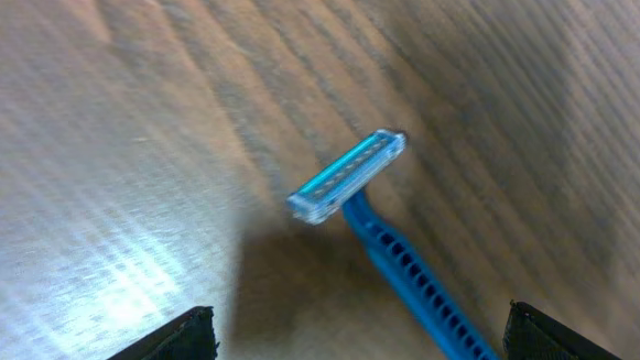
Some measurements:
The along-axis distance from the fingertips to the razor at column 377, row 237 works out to 0.027 m.
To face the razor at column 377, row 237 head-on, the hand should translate 0.009 m to the right and 0.010 m up.
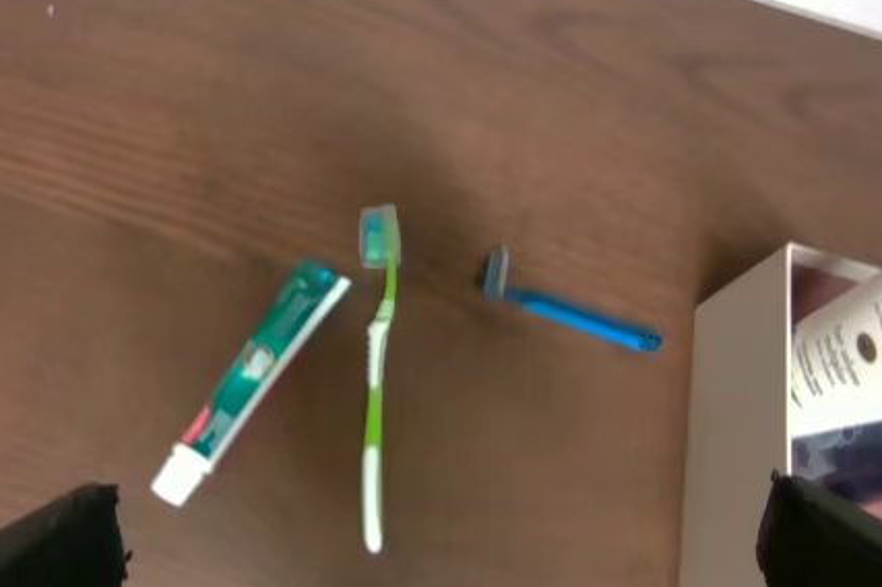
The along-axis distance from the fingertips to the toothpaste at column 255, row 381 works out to 0.208 m.
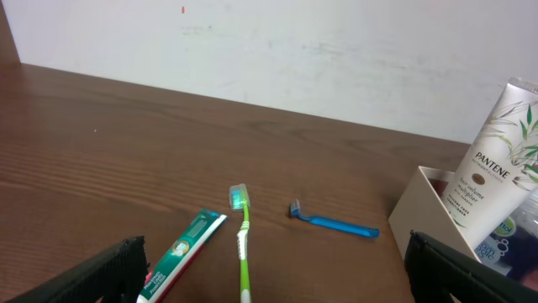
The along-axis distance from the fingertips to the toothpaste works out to 0.116 m.
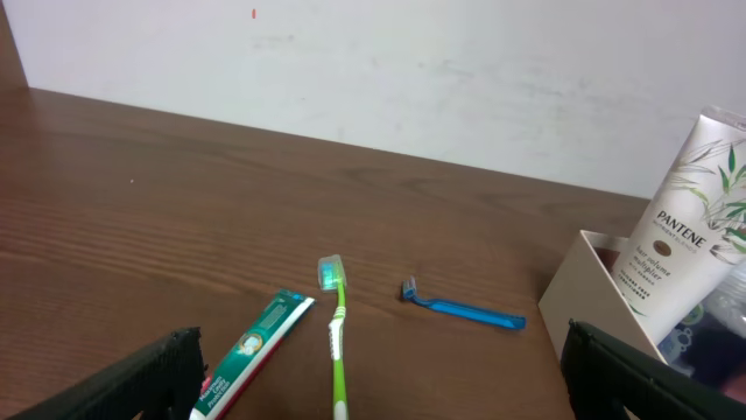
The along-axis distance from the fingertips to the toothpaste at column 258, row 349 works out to 0.118 m.
